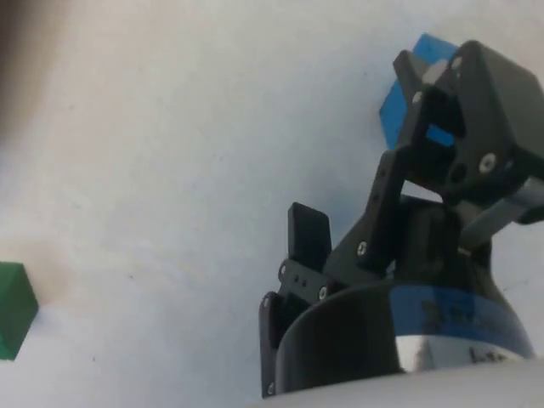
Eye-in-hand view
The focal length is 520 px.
The blue block at (393, 113) — depth, in inches? Round it. Leave out the unit. 11
From this vantage point, how far off is the green block at (13, 310), in inches? Round it. Leave out the unit. 15
Along the viewing direction, how far away is the surface at (22, 110), in inches? Round it. Leave out the unit. 12
Need the closer of the surface at (364, 138) and the surface at (172, 374) to the camera. surface at (364, 138)
how far is it the blue block at (393, 113) to the green block at (13, 310)
I need it in inches. Round it. Leave out the unit. 11
How far is the surface at (312, 152) located from the surface at (22, 110), in inches? Round it. Leave out the unit. 7
How far do you reckon the surface at (107, 37) is from the surface at (19, 36), in inches? Round it. Leave out the unit. 2
